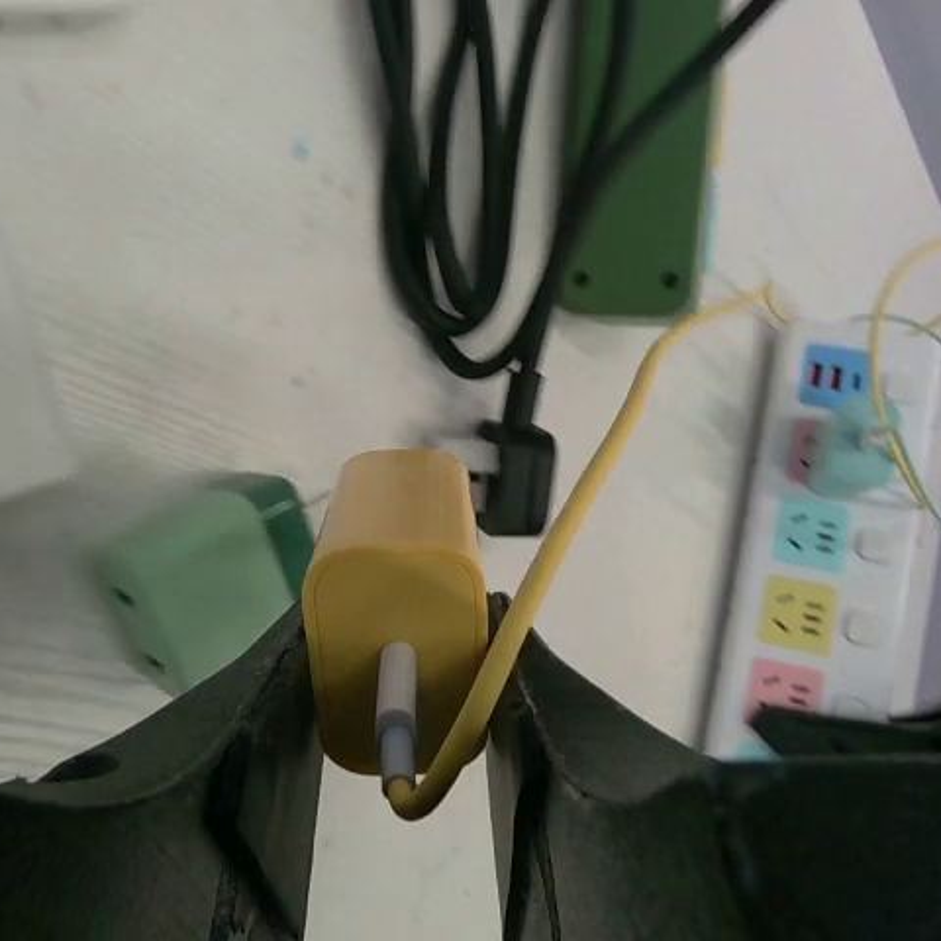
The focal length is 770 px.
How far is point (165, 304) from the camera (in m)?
0.187
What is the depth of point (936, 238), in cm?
66.6
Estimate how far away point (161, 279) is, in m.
0.186
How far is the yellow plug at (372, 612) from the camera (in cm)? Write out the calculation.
True span ≈ 2.6 cm
Opposite edges: (305, 617), (485, 605)
Span in pixels = sqrt((485 - 305)^2 + (617 - 605)^2) = 180 px
Depth = focal length * true span / span in pixels = 770 * 2.6 / 180 = 11.1 cm
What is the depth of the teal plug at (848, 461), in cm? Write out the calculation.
True span ≈ 4.6 cm
Opposite edges: (837, 409), (856, 495)
Span in pixels = sqrt((856 - 837)^2 + (495 - 409)^2) = 88 px
Depth = focal length * true span / span in pixels = 770 * 4.6 / 88 = 40.2 cm
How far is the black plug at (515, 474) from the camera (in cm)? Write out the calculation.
True span ≈ 5.1 cm
Opposite edges: (514, 534), (518, 374)
Span in pixels = sqrt((518 - 514)^2 + (534 - 374)^2) = 160 px
Depth = focal length * true span / span in pixels = 770 * 5.1 / 160 = 24.5 cm
